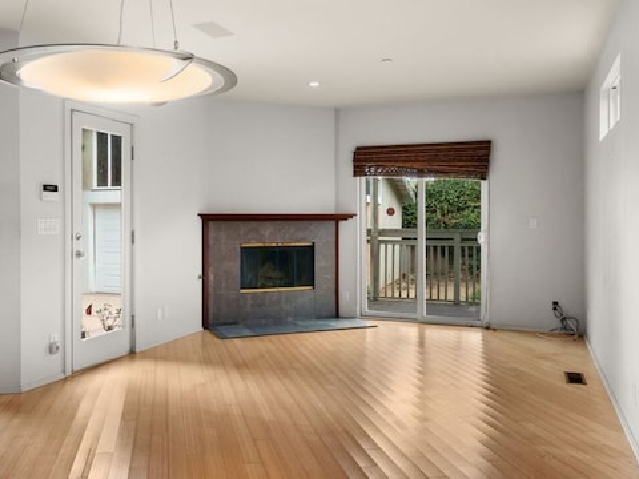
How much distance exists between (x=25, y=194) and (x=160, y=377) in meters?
1.64

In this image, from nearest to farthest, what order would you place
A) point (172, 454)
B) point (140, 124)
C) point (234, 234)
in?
point (172, 454)
point (140, 124)
point (234, 234)

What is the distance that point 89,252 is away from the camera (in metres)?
4.55

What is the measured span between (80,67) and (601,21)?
3.51m

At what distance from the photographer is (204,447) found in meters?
2.91

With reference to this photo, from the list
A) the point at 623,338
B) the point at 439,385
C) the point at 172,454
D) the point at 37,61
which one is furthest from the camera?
the point at 439,385

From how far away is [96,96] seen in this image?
2.40 metres

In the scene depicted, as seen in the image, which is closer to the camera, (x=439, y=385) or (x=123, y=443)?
(x=123, y=443)

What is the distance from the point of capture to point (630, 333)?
3.16 m

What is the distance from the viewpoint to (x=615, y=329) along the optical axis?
3.70 metres

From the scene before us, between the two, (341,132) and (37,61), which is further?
(341,132)

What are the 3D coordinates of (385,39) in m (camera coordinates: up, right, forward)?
(1.50, 0.49, 4.29)

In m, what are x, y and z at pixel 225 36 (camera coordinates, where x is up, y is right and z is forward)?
(1.49, -0.69, 4.13)

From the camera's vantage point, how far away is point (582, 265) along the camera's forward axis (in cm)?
610

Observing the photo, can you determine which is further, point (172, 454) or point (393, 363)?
point (393, 363)

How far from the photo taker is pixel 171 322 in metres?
5.54

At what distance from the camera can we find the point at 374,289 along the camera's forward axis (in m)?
7.10

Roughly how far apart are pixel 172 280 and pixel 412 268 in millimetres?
2887

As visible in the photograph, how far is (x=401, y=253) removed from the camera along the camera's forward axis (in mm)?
6951

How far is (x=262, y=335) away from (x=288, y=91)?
256cm

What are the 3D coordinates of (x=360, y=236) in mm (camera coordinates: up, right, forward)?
(40, 488, 6951)

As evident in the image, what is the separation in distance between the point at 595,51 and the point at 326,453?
3814 millimetres

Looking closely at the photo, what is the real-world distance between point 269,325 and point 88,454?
3.58 meters
